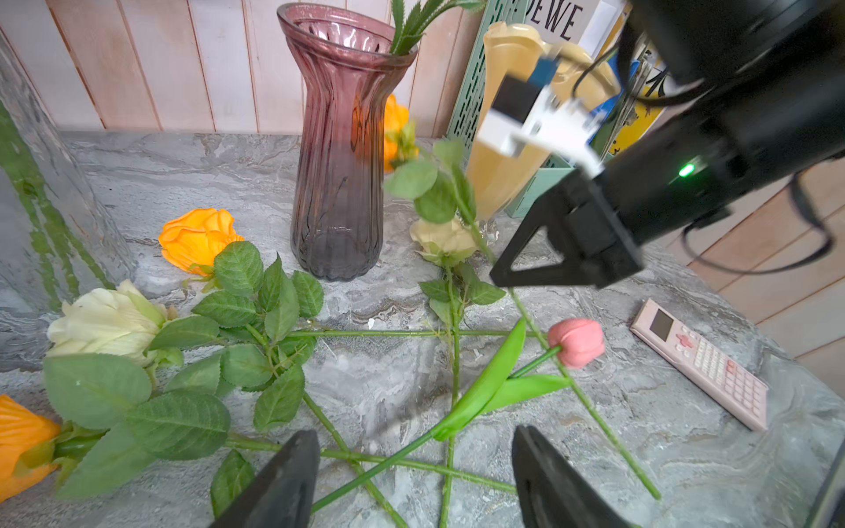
sideways move needed to align with the purple vase?

left by 7.3 centimetres

what's the forward distance to the orange rose at (195,237) from the fingertips along the gripper's axis

18.7 centimetres

How far past the fingertips, in the pointing direction, is the purple vase?

20.8 centimetres

how far left or right do the fingers have to go to be in line with the orange rose at (195,237)

left by 19.7 centimetres

